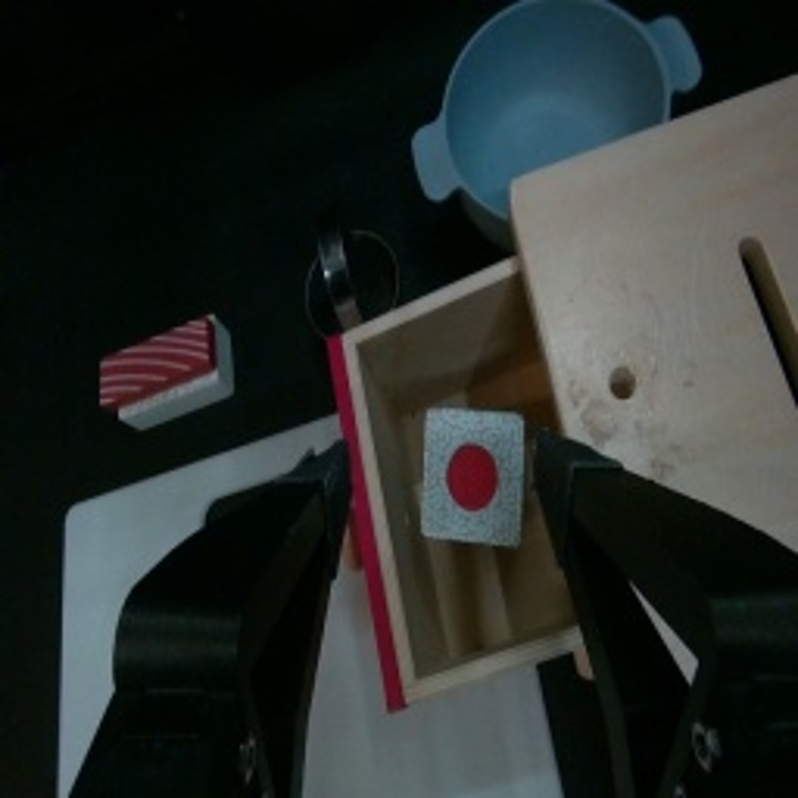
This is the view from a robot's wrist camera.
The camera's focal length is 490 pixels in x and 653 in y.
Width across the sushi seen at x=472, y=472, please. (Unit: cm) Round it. ~4 cm
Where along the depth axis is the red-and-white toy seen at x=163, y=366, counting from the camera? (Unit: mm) ~314 mm
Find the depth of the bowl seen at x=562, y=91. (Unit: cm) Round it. ~33 cm
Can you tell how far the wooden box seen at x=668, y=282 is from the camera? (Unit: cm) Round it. ~18 cm
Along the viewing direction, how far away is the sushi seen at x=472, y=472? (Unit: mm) ~186 mm
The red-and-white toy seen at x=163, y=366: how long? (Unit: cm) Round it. ~9 cm
